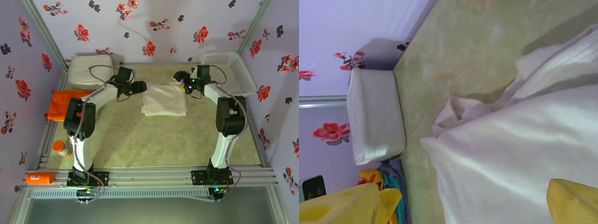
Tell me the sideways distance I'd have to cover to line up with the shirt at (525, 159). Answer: 52mm right.
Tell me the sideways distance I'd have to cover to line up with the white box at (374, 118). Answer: 200mm left.
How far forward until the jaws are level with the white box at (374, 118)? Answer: About 345mm.
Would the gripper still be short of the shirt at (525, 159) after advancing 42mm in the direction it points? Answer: Yes.
